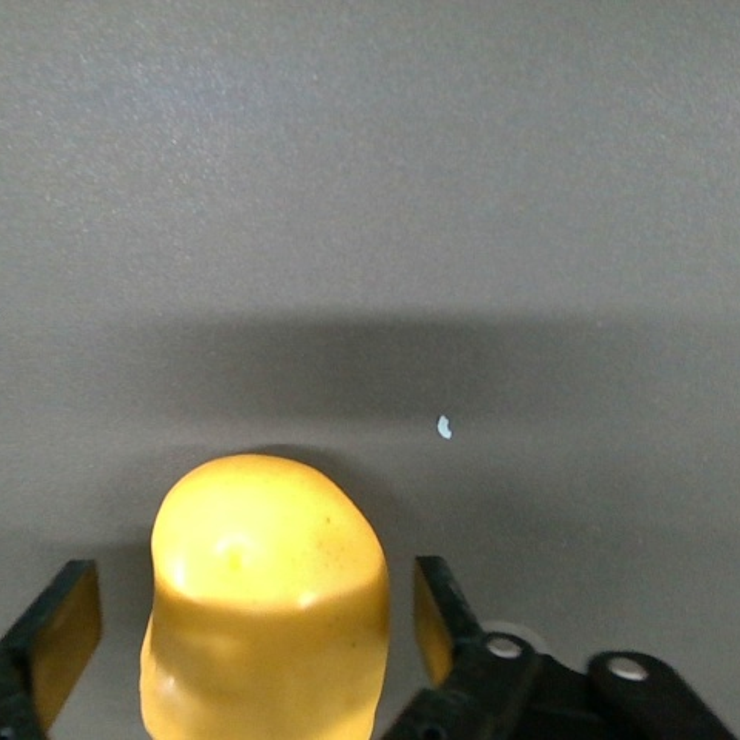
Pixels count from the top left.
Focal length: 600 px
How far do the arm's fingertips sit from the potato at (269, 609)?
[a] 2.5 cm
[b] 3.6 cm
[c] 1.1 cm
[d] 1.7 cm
b
